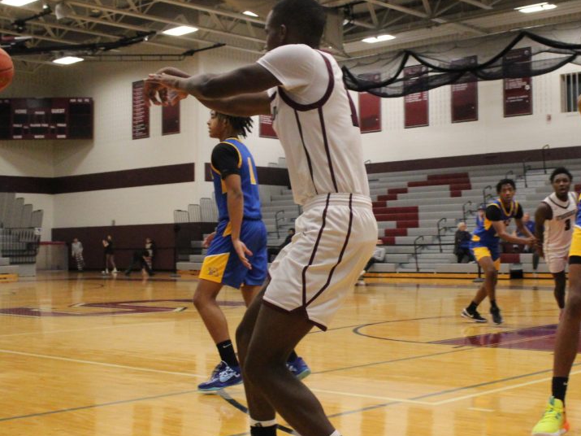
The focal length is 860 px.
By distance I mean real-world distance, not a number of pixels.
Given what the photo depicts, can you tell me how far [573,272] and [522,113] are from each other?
67.9 feet

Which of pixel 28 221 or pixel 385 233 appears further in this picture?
pixel 28 221

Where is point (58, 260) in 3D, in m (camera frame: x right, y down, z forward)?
(-8.44, 1.56, 32.08)

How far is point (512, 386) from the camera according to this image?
537 centimetres

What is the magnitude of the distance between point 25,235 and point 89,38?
738cm

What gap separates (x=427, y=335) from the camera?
8557 mm

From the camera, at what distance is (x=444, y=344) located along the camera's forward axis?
7741mm

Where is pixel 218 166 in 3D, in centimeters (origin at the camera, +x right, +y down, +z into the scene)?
(-46, -34, 566)

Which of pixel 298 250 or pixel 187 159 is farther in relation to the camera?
pixel 187 159

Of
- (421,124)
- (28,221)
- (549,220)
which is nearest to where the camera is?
(549,220)

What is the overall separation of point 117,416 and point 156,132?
80.7ft

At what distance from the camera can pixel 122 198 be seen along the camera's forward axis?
98.2ft

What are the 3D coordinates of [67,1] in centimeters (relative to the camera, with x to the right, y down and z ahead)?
(-547, -533, 2161)

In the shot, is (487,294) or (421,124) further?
(421,124)

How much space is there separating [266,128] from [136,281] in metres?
7.69

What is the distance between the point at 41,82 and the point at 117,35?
6.52 m

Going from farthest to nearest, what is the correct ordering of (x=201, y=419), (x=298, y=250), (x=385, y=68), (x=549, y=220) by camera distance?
(x=385, y=68) > (x=549, y=220) > (x=201, y=419) > (x=298, y=250)

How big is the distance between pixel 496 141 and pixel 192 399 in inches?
817

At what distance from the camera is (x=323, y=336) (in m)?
8.59

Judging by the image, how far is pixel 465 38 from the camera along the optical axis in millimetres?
24981

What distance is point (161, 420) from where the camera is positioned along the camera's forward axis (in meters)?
4.61

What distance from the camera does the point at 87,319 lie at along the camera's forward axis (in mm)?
11031

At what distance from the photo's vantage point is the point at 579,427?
4.19 meters
